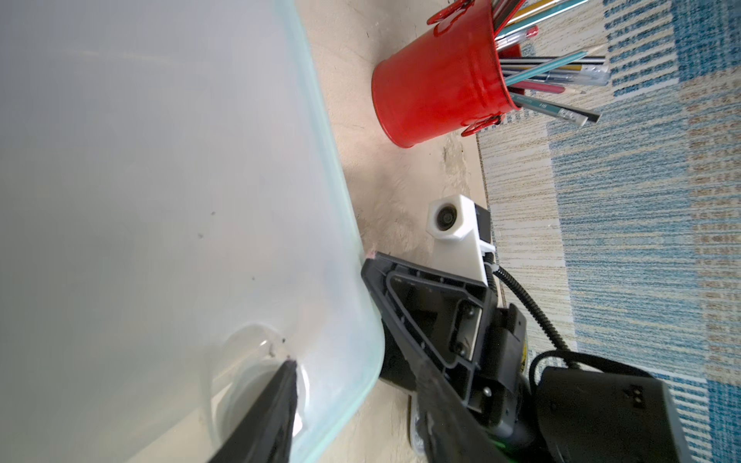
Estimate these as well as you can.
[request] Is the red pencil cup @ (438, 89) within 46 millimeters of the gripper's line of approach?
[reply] Nope
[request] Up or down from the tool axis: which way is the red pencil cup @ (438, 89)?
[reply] up
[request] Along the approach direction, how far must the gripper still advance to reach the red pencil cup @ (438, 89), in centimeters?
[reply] 18.6
